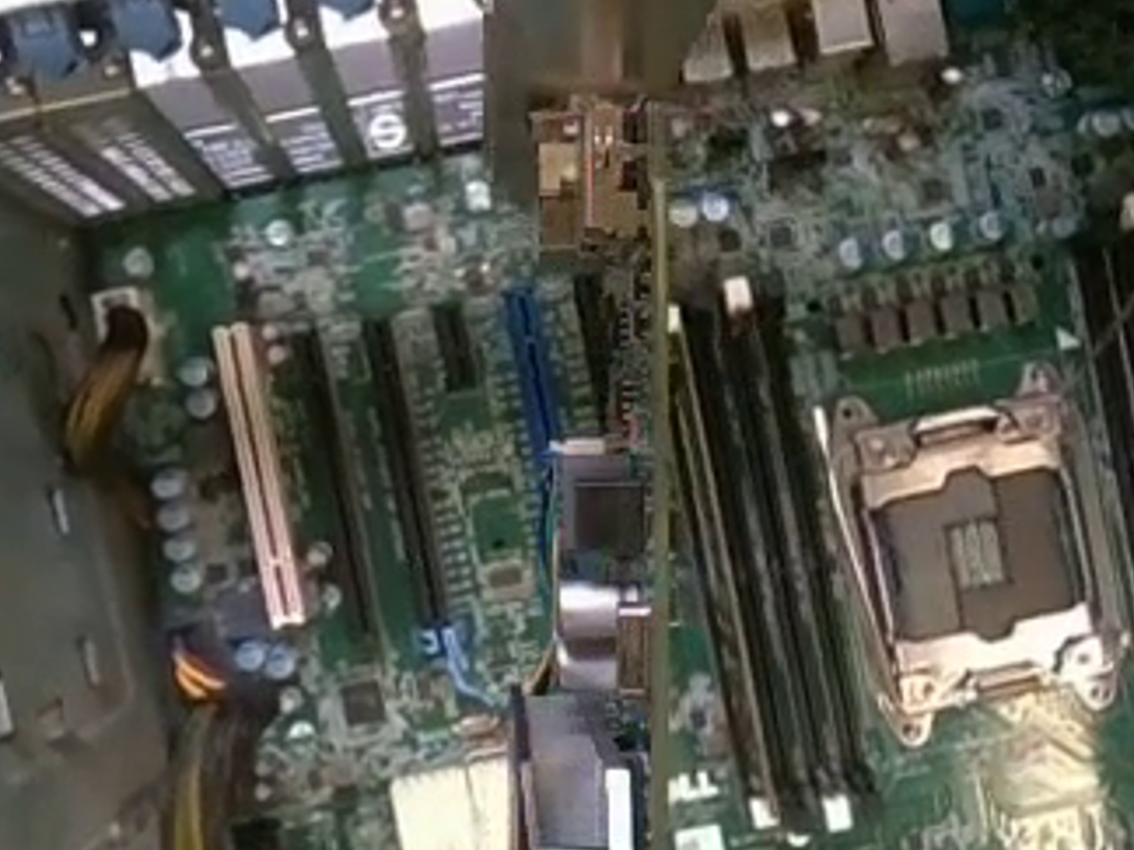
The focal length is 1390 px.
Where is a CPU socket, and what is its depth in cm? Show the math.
Pixel: (967, 508)
Edges: (951, 415), (1005, 693)
Size in pixels = sqrt((1005 - 951)^2 + (693 - 415)^2) = 283 px
Real size: about 8.2 cm
Distance = focal length * real size / size in pixels = 1390 * 8.2 / 283 = 40.3 cm
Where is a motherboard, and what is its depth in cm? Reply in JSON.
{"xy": [992, 760], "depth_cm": 39.9}
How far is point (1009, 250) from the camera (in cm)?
39.7
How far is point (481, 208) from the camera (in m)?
0.395
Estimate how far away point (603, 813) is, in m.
0.144
